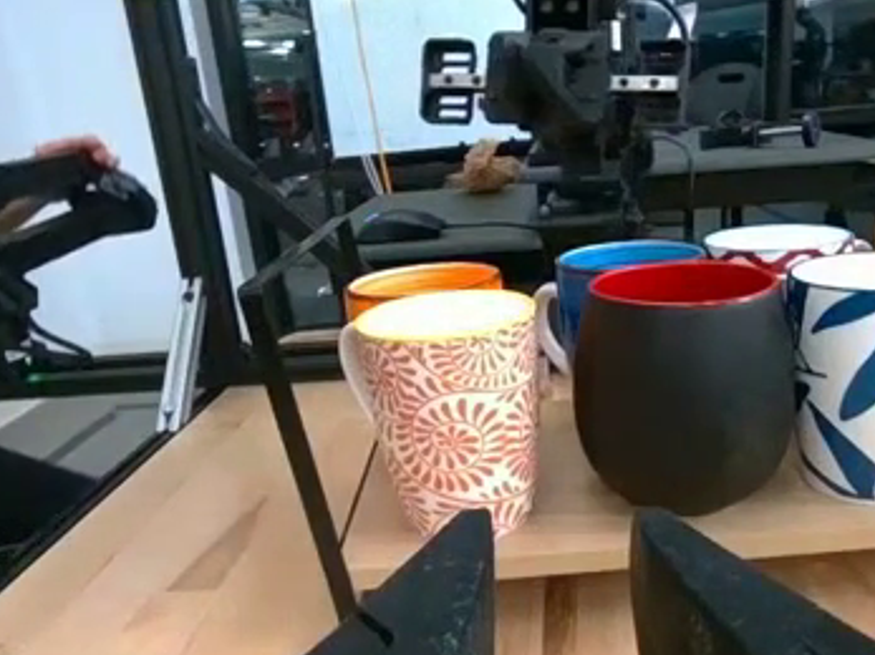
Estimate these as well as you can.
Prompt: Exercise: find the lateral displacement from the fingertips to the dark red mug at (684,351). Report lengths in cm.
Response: 6.9 centimeters right.

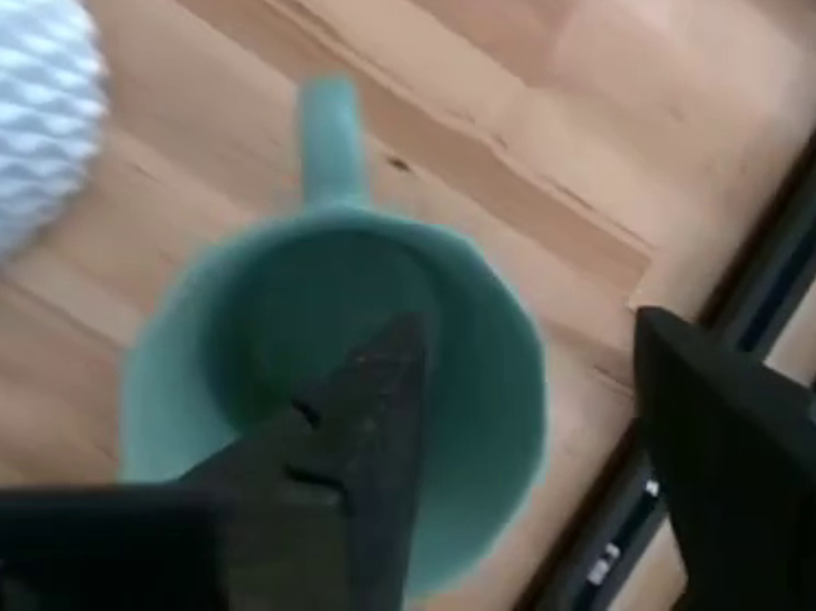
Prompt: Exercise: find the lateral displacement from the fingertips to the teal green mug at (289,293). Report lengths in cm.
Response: 6.6 centimeters left.

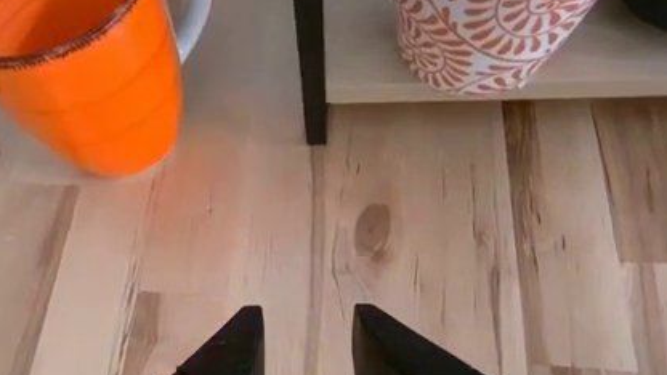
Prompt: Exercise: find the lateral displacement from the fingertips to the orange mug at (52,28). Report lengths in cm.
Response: 11.0 centimeters left.

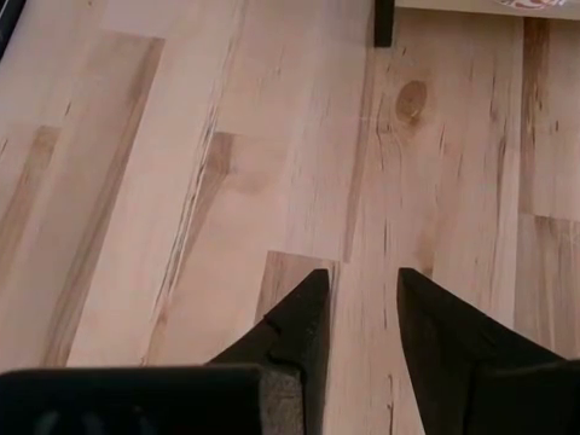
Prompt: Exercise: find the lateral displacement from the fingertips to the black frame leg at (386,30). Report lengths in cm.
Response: 2.4 centimeters right.

